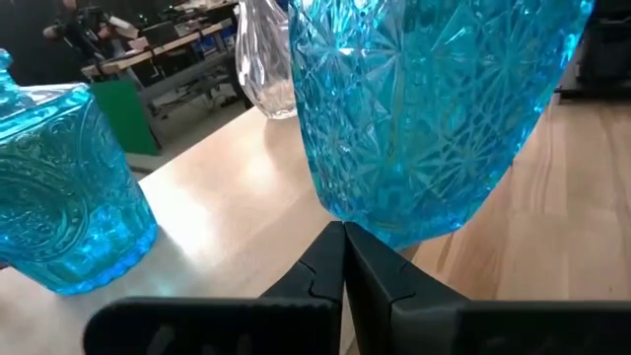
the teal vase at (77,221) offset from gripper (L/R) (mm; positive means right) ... -107
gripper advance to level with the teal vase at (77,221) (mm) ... 17
